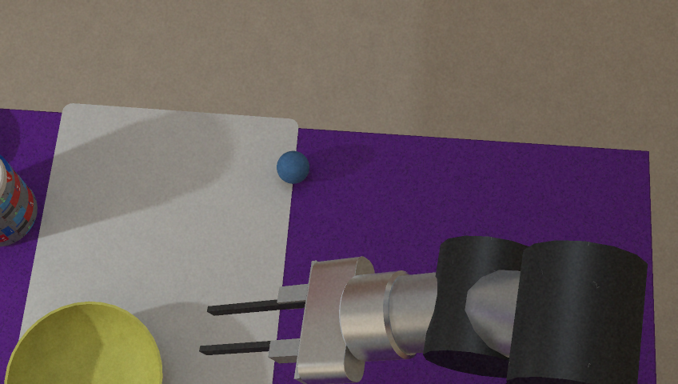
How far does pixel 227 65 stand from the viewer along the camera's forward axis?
2.280m

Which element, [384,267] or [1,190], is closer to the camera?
[1,190]

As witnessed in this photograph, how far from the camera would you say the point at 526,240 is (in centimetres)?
121.2

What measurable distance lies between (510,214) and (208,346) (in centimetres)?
44.7

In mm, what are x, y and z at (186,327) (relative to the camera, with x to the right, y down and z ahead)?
(-178, 158, 1178)

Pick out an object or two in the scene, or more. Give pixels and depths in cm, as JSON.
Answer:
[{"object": "ball", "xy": [293, 167], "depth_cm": 120.4}]

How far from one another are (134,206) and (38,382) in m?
0.234

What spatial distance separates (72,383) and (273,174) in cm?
34.0

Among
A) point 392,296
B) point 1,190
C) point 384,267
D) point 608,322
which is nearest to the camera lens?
point 608,322

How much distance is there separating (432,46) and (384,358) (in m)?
1.528

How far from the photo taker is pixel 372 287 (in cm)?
83.9

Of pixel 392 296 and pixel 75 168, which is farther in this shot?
pixel 75 168

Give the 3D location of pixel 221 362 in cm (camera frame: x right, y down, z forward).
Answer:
(-13.6, 19.7, 116.4)

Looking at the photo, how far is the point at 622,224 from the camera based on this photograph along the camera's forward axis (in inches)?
47.95

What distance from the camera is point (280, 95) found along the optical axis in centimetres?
225.3

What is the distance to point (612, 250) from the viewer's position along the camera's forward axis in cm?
66.6

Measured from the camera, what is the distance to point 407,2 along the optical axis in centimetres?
233.2

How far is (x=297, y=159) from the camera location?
1.207m
